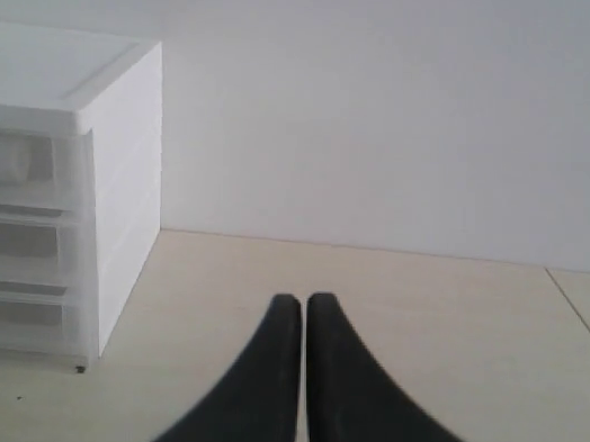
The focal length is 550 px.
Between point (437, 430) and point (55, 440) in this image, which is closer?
point (437, 430)

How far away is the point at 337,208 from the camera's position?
0.697 meters

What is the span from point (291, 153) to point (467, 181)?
0.219 meters

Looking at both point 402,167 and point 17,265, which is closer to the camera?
point 17,265

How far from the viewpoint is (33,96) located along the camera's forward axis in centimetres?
39.8

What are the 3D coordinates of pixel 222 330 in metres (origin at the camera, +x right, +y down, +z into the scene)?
(-0.072, 0.108, 0.565)

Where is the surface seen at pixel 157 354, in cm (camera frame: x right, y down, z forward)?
(-12.6, 12.2, 52.6)

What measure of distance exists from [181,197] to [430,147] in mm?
310

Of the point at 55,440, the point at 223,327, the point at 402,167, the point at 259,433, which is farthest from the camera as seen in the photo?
the point at 402,167

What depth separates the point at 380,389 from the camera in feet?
0.266

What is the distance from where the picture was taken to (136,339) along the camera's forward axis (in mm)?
542

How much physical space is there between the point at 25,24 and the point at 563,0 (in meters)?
0.567

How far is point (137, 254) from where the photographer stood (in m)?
0.607

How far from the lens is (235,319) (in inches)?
22.88

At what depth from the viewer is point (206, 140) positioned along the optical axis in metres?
0.654

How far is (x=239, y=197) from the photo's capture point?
0.692 meters

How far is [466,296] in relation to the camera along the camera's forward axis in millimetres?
660

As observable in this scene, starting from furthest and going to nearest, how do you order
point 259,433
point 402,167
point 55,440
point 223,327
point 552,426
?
point 402,167 > point 223,327 > point 552,426 > point 55,440 > point 259,433

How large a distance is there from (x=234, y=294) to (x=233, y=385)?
1.782 feet

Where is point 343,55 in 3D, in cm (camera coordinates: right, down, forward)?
(5.4, -18.2, 59.7)

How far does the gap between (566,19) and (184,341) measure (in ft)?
1.681

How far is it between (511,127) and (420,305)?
0.759 feet

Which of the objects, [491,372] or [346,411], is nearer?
[346,411]
